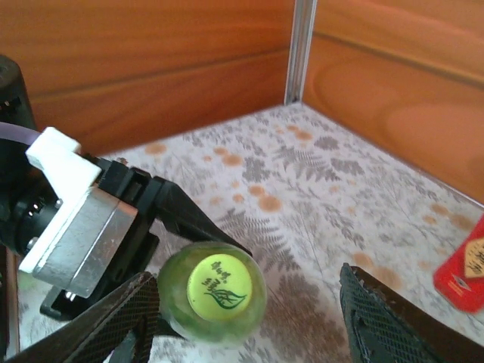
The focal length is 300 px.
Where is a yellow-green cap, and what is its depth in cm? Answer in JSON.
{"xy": [219, 289], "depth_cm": 13.1}
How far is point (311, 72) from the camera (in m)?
0.83
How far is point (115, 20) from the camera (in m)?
0.55
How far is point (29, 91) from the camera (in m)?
0.54
